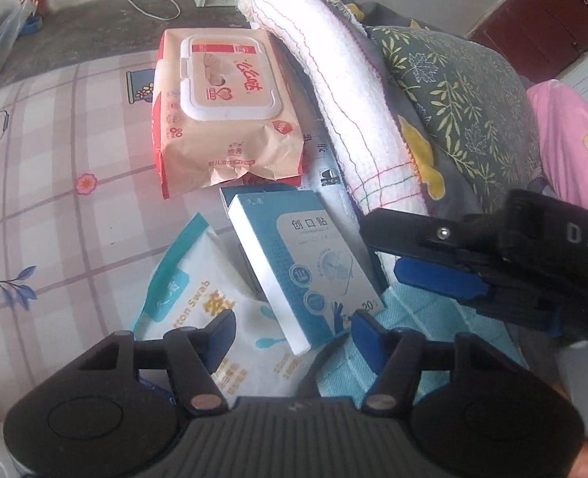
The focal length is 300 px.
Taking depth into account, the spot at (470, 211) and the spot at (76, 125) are 13.8 inches apart.
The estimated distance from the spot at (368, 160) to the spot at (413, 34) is 7.4 inches.
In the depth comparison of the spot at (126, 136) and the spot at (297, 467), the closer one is the spot at (297, 467).
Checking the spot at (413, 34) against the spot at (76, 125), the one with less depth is the spot at (76, 125).
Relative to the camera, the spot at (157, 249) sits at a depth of 8.0 inches.
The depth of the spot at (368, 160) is 8.0 inches.
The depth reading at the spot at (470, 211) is 8.2 inches.
